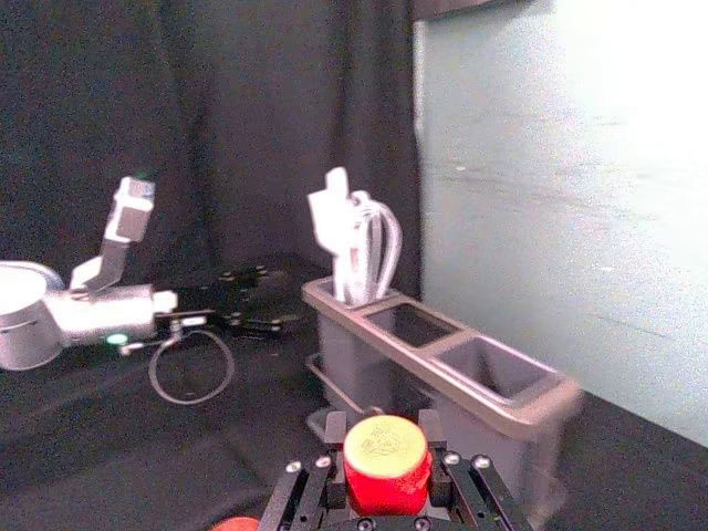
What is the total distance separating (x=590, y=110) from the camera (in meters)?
0.701

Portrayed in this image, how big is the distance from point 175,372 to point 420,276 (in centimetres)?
68.3

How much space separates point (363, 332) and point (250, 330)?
183 millimetres

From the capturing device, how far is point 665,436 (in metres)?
0.425

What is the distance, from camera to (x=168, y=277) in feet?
2.840

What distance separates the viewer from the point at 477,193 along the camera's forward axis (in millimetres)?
916

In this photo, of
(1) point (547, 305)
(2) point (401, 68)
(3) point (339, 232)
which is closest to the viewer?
(3) point (339, 232)

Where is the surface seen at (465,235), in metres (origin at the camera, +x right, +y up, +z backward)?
(0.248, 0.070, -0.967)

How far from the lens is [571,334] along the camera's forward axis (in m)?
0.825

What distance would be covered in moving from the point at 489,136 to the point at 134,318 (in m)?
0.719

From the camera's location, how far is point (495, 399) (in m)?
0.237

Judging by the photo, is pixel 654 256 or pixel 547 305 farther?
pixel 547 305

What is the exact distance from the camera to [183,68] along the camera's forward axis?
2.500ft

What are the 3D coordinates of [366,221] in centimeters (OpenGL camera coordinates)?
(1.1, 3.7, -36.3)

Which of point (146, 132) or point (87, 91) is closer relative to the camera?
point (87, 91)

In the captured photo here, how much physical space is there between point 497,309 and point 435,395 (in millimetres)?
712

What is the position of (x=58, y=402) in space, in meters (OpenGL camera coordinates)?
(-0.345, -0.159, -0.505)

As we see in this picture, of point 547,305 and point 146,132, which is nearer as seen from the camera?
point 146,132

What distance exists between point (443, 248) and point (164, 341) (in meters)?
0.718

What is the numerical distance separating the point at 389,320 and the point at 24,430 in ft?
1.374

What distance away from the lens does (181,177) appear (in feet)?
2.680

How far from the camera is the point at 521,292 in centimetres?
88.9

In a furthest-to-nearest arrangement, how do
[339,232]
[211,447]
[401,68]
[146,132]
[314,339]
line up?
[401,68]
[146,132]
[314,339]
[211,447]
[339,232]
